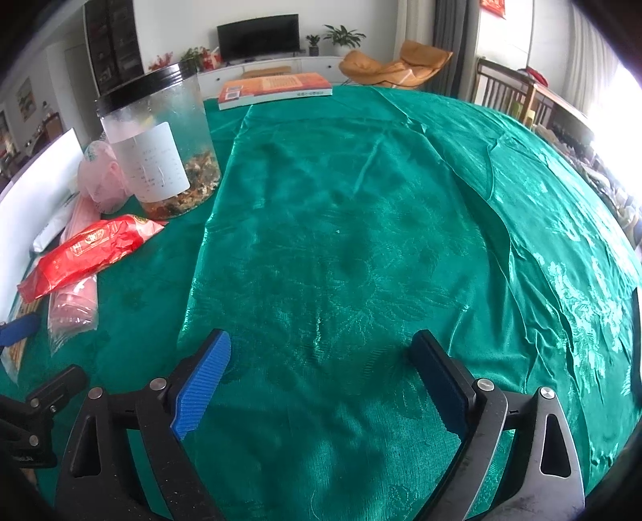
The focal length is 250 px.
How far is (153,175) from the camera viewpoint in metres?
0.140

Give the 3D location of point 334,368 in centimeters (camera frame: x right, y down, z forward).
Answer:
(0.8, 4.7, 10.6)

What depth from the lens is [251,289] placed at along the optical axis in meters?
0.132

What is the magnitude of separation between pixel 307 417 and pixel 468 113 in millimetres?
556

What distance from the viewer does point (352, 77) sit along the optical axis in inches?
57.42

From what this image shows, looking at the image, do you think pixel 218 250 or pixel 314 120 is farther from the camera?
pixel 314 120

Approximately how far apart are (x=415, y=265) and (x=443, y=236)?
3.8 cm

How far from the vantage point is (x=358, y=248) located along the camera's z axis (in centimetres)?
14.8

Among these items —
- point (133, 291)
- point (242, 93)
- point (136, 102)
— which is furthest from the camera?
point (242, 93)

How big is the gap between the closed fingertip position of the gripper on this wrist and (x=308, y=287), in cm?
2.5

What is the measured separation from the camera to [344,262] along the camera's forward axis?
142 millimetres

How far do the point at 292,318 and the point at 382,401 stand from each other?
6.0 cm

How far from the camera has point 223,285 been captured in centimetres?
13.4

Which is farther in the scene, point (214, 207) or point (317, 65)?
point (317, 65)

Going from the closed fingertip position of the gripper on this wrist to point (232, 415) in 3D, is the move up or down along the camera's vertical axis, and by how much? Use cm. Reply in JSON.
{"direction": "down", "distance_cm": 3.1}

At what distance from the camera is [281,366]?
0.107 metres

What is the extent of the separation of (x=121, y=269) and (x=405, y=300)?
0.636 ft

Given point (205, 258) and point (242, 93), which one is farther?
point (242, 93)

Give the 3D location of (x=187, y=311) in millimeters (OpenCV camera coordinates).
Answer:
(-73, 26, 124)

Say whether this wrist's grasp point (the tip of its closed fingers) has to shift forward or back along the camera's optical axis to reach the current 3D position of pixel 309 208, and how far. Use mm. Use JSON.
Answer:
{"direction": "forward", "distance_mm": 42}

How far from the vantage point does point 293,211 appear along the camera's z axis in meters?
0.170

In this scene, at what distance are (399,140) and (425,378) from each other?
24.7 cm

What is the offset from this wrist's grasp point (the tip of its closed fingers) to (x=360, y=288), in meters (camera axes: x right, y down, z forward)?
(0.022, -0.024, 0.002)

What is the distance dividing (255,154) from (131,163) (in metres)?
0.126

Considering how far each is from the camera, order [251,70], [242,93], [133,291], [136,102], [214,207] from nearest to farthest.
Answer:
[136,102], [133,291], [214,207], [242,93], [251,70]

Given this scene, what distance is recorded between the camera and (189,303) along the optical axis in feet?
0.415

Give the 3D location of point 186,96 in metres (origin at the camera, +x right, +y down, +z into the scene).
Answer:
(-0.088, -0.114, 0.121)
